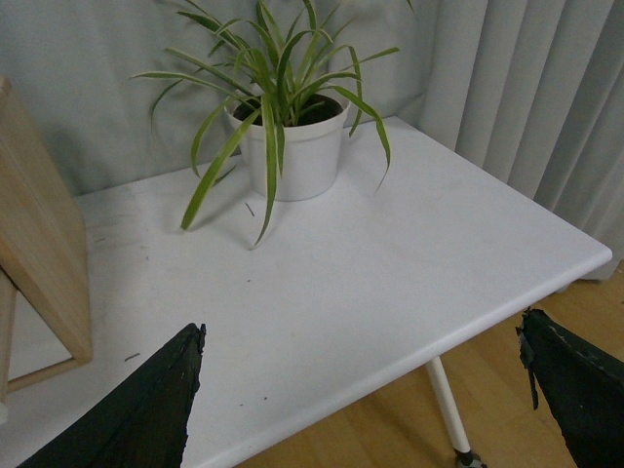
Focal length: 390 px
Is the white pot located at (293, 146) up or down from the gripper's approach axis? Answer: down
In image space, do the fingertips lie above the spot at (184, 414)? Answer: yes
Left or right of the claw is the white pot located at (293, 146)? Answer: left
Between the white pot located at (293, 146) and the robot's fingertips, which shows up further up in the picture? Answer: the white pot located at (293, 146)
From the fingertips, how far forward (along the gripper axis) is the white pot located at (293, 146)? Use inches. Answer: 17.1
